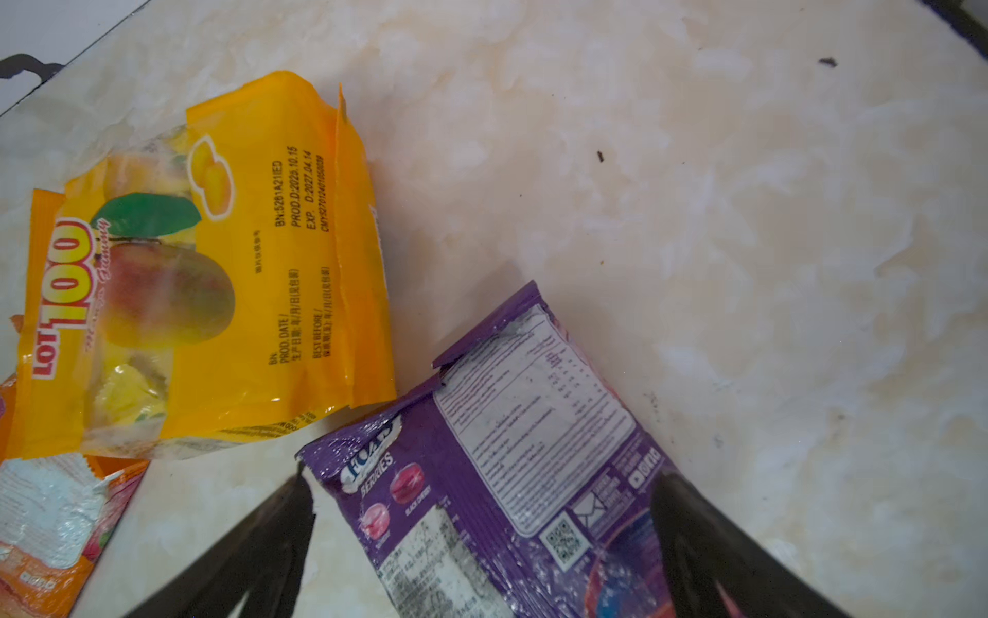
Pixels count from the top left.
Q: If the yellow mango packet near column 207, row 329 and the purple packet near column 489, row 485 swapped places, on which side of the yellow mango packet near column 207, row 329 would the purple packet near column 489, row 485 then be in the image, right or left?
A: left
Q: If I want to set a napkin beside the yellow mango packet near column 207, row 329 on the side away from the purple packet near column 489, row 485, which side of the yellow mango packet near column 207, row 329 is that in the image, left or right?
A: left
